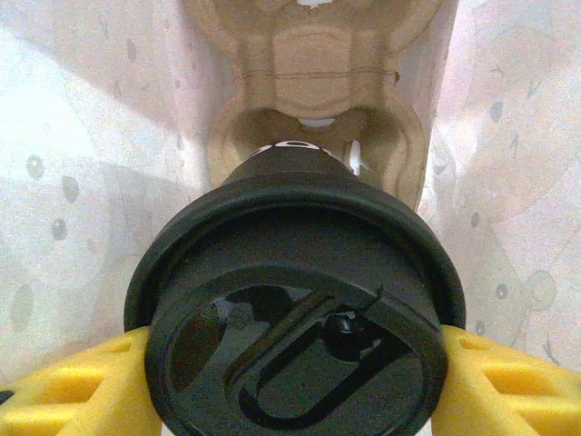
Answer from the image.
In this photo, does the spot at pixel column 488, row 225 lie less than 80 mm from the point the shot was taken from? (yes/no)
no
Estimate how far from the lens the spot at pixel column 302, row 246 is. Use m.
0.069 m from the camera.
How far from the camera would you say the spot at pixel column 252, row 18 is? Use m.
It's about 0.161 m away.
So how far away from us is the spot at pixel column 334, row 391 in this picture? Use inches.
It's about 3.1 in away.
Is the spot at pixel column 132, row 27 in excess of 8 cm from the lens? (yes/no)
yes
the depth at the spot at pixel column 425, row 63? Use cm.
It's 15.8 cm away.
